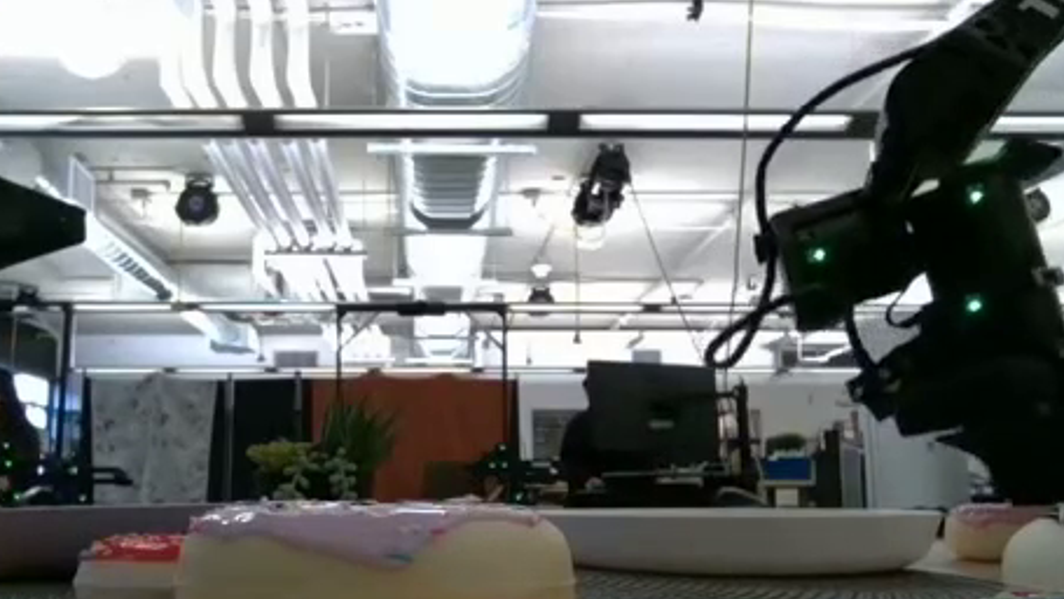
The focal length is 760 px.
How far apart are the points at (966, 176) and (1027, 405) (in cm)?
14.5
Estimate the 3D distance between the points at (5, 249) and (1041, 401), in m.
0.56
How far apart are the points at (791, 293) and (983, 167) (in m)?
0.12
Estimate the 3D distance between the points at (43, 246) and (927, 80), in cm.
52.3
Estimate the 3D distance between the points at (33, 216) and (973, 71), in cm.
53.4
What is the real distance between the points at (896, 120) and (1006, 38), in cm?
7.3
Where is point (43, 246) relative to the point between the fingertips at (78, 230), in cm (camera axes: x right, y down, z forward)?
-2.0, 1.1, -0.2
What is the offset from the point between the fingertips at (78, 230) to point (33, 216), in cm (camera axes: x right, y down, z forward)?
-1.3, -0.1, -2.8
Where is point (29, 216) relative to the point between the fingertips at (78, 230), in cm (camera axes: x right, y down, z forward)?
-1.4, -0.1, -3.0
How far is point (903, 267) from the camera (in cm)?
44.8
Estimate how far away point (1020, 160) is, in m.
0.42
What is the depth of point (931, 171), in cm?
46.2
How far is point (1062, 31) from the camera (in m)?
0.43
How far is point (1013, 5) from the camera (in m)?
0.43
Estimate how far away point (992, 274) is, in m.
0.42
